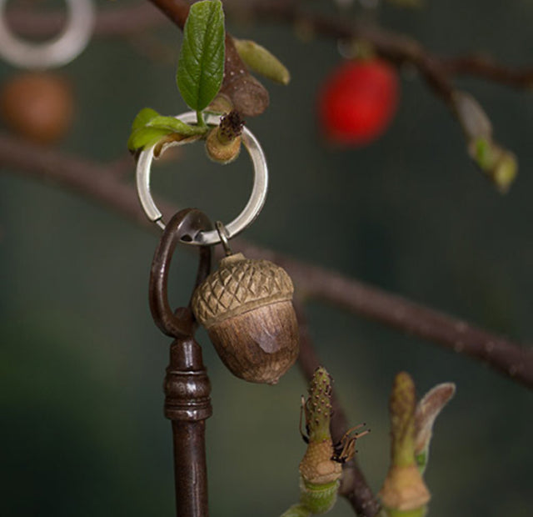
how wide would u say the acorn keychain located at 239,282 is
0.7 inches.
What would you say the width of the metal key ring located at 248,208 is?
1.0 inches.
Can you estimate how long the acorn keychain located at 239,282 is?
2.0 inches.
